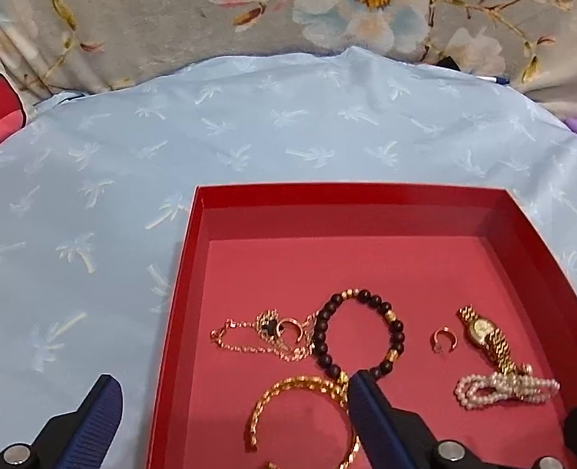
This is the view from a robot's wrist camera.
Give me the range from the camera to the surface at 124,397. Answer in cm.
18.5
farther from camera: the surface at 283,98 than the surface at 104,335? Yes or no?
yes
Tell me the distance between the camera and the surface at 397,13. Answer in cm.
52.3
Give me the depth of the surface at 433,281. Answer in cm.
25.9
